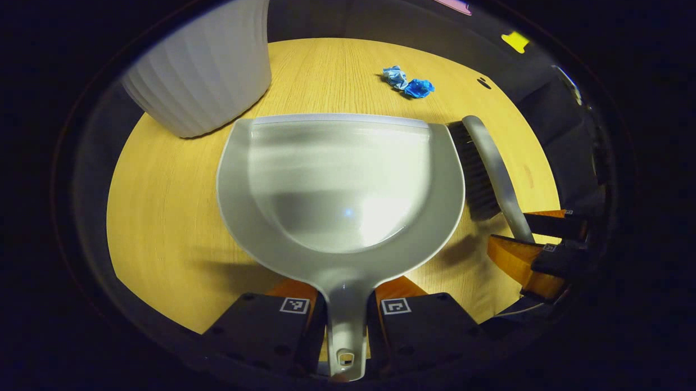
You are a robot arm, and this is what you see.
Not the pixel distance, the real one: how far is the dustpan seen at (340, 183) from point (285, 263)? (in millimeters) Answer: approximately 83 millimeters
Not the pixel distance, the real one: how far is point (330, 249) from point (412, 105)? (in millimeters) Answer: approximately 227 millimeters
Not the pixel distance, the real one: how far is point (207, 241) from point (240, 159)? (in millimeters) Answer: approximately 98 millimeters
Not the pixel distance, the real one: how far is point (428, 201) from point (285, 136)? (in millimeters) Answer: approximately 140 millimeters
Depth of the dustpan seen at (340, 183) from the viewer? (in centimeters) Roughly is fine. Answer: approximately 15 centimeters
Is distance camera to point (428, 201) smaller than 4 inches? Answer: no
